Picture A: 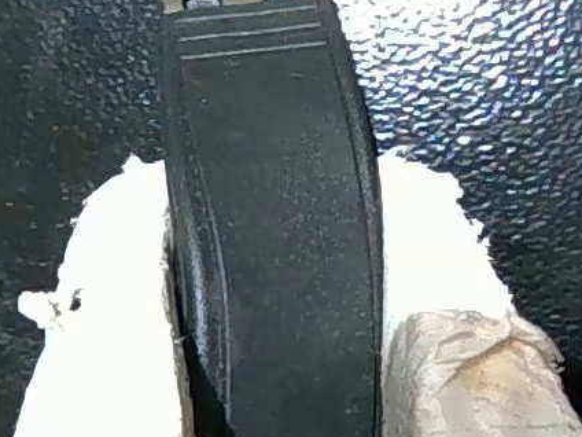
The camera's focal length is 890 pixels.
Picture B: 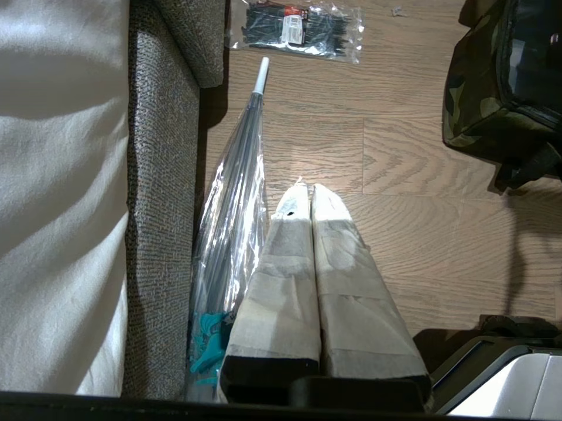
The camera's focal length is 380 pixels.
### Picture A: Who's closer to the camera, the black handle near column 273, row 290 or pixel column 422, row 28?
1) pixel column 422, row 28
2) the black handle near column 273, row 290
2

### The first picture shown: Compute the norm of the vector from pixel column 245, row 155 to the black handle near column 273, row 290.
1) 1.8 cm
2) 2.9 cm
1

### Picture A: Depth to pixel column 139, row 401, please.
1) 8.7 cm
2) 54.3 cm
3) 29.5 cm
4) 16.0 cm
1

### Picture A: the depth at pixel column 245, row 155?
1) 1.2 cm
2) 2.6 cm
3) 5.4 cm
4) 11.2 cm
4

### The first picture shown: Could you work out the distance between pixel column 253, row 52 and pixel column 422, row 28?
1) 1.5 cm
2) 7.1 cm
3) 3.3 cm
3

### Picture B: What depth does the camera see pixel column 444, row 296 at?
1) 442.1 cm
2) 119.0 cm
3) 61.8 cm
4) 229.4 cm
3

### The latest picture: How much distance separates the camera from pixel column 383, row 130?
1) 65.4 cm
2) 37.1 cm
1

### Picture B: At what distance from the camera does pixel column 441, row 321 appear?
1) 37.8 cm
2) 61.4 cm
2

